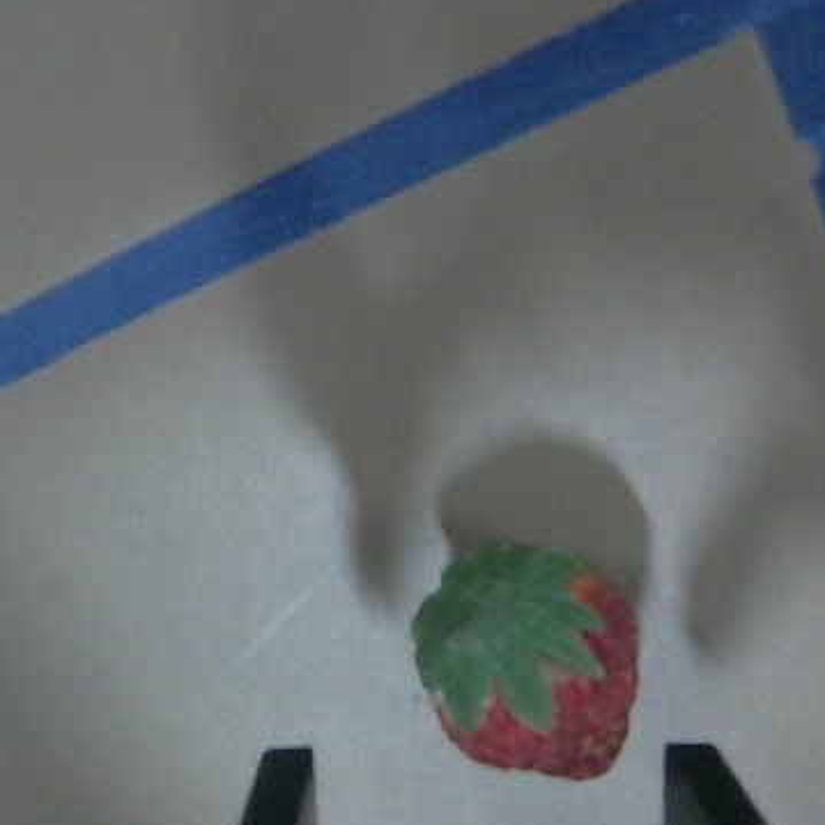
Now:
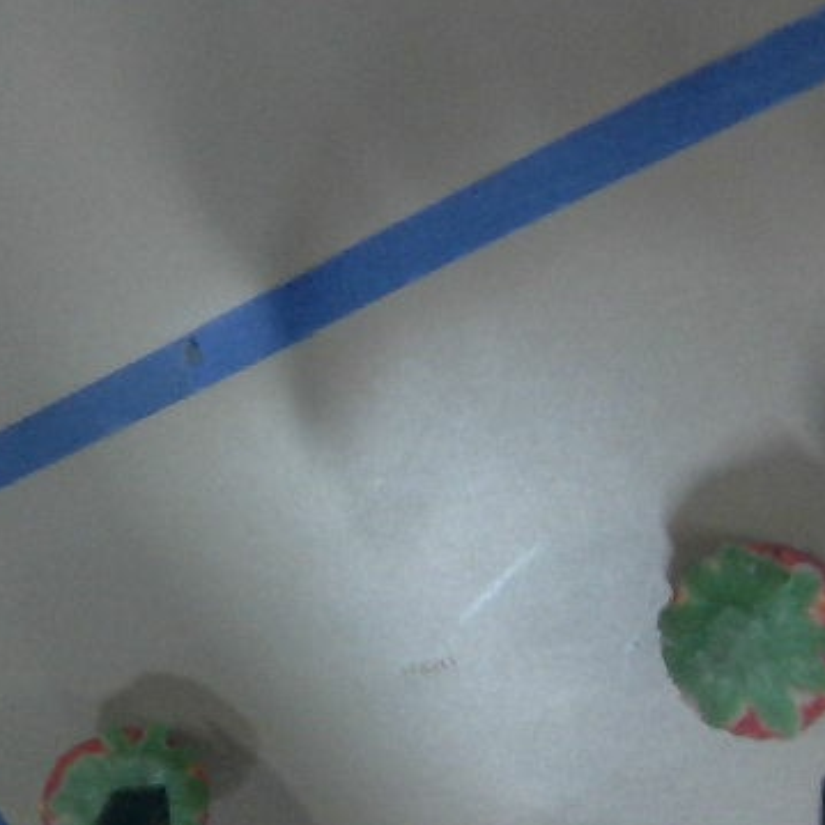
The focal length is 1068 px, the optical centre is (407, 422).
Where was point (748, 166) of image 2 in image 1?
[509, 195]
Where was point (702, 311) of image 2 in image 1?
[468, 349]
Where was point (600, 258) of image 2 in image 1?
[359, 288]
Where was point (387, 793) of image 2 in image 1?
out of view
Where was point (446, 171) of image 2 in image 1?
[193, 189]
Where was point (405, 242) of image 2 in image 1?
[153, 264]
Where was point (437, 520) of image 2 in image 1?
[203, 561]
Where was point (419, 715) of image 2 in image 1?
[195, 765]
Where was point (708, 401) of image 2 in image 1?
[479, 444]
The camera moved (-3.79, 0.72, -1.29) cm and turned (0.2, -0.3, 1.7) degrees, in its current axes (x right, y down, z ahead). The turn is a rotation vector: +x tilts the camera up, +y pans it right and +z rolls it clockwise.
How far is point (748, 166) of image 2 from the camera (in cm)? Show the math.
In image 1: (509, 195)
Lens distortion: small
Corrected for the turn = (509, 195) rotated by (-0.2, 0.3, -1.7) degrees = (508, 196)
Parallax in x = 508 - 748 = -240 px
Pixels from centre = 508 - 407 = 101 px
Depth = (focal length * move right - pixels from centre * move ahead) / parallax = (1068 * (-3.79) - 101 * (-1.29)) / (-240) = (-4047.72 - (-130.29)) / (-240) = -3917.43 / (-240) = 16.3 cm
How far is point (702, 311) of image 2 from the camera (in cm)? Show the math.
In image 1: (468, 349)
Lens distortion: small
Corrected for the turn = (468, 349) rotated by (-0.2, 0.3, -1.7) degrees = (471, 351)
Parallax in x = 471 - 702 = -231 px
Pixels from centre = 471 - 407 = 64 px
Depth = (focal length * move right - pixels from centre * move ahead) / parallax = (1068 * (-3.79) - 64 * (-1.29)) / (-231) = (-4047.72 - (-82.56)) / (-231) = -3965.16 / (-231) = 17.2 cm
